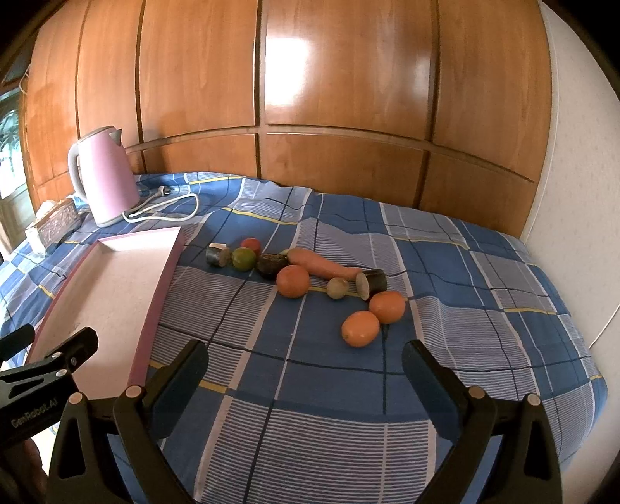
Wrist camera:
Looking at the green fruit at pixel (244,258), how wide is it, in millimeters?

32

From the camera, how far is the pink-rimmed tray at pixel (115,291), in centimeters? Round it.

26

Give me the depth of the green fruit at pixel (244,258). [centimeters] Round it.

30

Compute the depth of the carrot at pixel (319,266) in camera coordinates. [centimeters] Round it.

31

